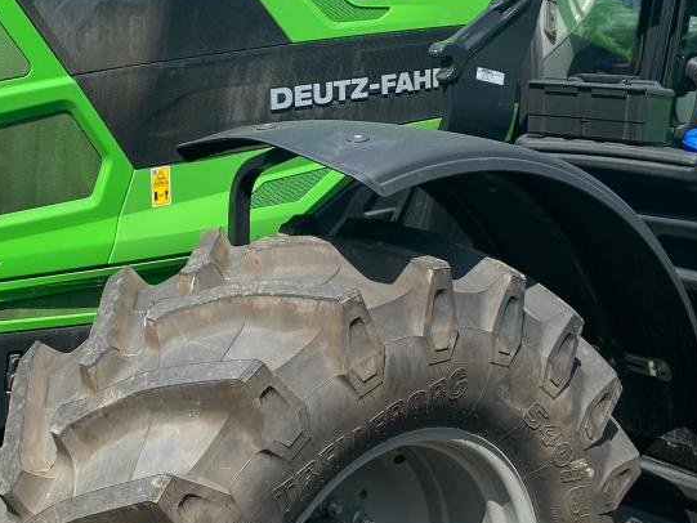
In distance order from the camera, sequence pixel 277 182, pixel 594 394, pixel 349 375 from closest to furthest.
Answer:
pixel 349 375 < pixel 594 394 < pixel 277 182

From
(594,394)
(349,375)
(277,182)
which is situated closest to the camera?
(349,375)

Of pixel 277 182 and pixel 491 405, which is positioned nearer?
pixel 491 405

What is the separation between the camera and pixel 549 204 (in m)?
2.60

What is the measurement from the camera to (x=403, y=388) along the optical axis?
6.81ft

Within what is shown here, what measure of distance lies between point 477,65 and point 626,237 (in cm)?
66

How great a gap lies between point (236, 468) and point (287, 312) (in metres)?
0.29

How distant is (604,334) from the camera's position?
2.84 m

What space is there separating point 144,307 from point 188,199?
620mm

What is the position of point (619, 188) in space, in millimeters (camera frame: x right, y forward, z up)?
(666, 3016, 179)

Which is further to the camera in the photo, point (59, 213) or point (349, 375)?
point (59, 213)

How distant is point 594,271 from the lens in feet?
9.03

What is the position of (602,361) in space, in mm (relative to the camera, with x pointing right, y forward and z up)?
(507, 2458, -199)

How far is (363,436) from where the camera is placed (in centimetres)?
204

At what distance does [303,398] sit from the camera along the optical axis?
1.94 m

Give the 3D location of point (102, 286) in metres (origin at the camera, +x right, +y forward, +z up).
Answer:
(-0.52, 2.63, -0.05)

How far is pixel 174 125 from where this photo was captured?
2657mm

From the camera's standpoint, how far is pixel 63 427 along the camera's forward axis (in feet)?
6.24

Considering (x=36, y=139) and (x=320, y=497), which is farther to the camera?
(x=36, y=139)

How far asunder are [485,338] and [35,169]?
3.24 ft

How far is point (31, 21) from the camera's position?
97.3 inches

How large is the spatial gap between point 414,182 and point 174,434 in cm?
58

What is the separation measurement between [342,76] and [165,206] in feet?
1.76
